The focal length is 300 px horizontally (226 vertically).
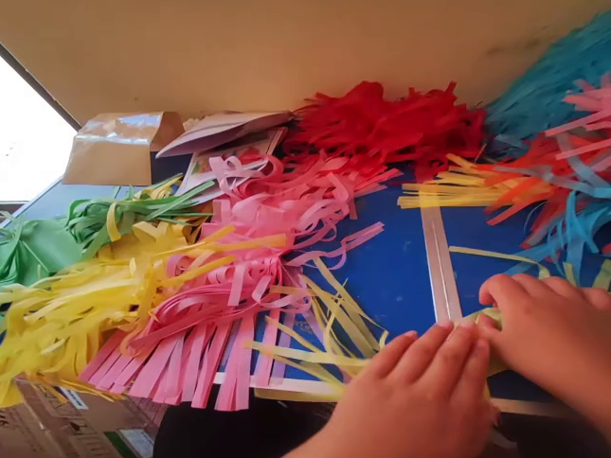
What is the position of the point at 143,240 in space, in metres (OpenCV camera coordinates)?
(-0.197, 0.020, 0.375)

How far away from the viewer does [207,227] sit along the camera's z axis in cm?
37.7

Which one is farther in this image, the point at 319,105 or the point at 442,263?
the point at 319,105

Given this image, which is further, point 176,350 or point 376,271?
point 376,271

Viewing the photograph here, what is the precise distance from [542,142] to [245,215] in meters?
0.363

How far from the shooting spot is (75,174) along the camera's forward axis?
0.526 m

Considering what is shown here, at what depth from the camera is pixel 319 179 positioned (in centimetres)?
39.7

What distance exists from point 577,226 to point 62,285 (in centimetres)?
53.6

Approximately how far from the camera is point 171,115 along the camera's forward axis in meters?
0.538

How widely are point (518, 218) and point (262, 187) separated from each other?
30.1 centimetres

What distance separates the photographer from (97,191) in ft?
1.640

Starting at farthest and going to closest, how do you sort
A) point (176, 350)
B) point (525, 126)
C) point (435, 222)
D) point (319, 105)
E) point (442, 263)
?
point (319, 105) > point (525, 126) > point (435, 222) > point (442, 263) > point (176, 350)

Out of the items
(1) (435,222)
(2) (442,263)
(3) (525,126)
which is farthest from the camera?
(3) (525,126)

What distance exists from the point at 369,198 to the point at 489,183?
13.6cm

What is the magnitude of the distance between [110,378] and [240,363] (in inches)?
4.52

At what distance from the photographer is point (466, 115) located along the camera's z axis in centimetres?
41.8

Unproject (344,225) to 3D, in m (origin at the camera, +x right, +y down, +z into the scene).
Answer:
(0.048, -0.005, 0.360)

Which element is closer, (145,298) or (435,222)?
(145,298)

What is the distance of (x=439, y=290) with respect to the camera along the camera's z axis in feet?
0.885

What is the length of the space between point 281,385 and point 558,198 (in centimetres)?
35.9

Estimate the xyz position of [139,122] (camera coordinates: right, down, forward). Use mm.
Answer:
(-262, -222, 519)

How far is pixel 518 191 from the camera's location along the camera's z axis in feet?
1.052

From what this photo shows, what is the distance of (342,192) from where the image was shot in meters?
0.386
